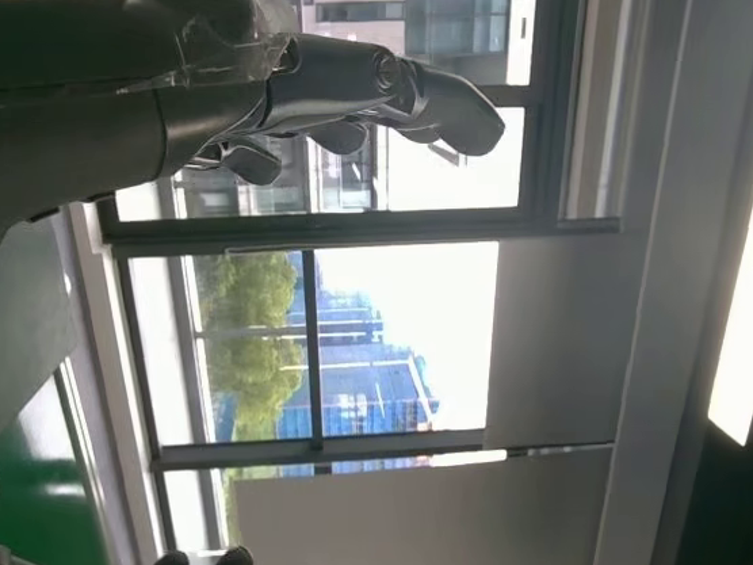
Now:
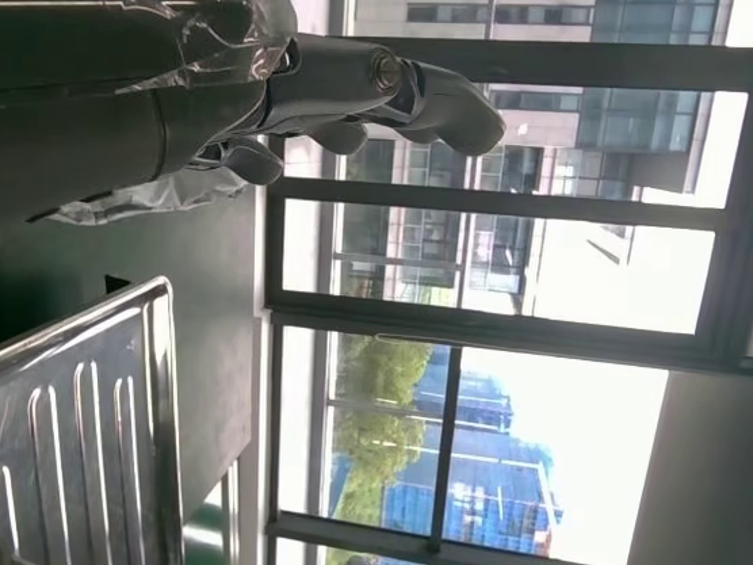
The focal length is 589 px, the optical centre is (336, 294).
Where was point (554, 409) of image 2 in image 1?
[407, 297]
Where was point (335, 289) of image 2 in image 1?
[180, 214]
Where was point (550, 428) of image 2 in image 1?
[410, 318]
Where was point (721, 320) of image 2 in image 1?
[537, 190]
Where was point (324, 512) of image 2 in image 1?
[211, 440]
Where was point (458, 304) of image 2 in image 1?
[303, 210]
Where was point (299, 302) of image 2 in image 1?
[142, 232]
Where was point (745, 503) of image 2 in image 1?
[573, 346]
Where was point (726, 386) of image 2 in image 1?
[546, 245]
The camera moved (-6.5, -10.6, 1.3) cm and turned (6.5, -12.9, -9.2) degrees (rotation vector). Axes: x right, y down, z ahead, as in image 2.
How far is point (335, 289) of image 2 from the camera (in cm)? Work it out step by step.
In image 1: (180, 214)
Lens distortion: small
With the camera's turn undone = (180, 214) rotated by (-6.5, 12.9, 9.2) degrees = (325, 270)
Parallax in y = 270 − 289 = -19 px
Pixels from centre = 270 − 294 = -24 px
Depth = (focal length × move down − pixels from centre × move ahead) / parallax = (589 × (-10.6) − (-24) × 1.3) / (-19) = (-6243.4 − (-31.2)) / (-19) = -6212.2 / (-19) = 327.0 cm
